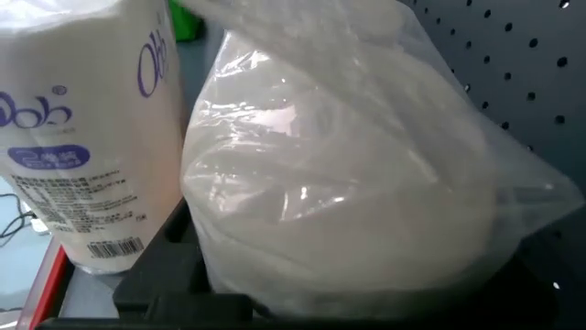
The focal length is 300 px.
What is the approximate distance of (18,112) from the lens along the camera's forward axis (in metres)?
0.10

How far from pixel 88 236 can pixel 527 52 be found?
305 mm

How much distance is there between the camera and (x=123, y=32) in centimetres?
10.7

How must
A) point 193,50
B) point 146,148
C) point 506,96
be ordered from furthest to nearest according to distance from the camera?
point 193,50
point 506,96
point 146,148

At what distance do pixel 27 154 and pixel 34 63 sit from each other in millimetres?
37

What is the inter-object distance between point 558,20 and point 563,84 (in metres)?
0.04

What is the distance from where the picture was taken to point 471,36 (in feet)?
0.87

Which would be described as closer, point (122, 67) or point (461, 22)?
point (122, 67)

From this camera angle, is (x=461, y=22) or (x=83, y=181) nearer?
(x=83, y=181)

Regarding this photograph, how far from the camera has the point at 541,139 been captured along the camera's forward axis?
0.678ft

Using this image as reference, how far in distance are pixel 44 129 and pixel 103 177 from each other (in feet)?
0.10

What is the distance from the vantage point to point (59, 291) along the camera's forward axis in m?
0.17

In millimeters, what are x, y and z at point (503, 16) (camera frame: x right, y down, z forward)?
(168, -116, 239)

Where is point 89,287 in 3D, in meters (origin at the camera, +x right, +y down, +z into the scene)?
(-0.117, 0.072, 0.177)

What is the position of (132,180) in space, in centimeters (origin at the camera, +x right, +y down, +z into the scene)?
(-7.3, 0.8, 14.1)

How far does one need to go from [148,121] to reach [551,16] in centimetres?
26.2

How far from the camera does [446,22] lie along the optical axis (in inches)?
11.55

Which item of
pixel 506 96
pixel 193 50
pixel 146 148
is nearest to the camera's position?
pixel 146 148

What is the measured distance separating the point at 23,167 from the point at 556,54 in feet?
0.98

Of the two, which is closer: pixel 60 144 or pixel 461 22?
pixel 60 144

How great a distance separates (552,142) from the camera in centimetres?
20.0

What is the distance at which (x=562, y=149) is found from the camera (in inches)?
7.66

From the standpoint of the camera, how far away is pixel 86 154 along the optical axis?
0.392 feet
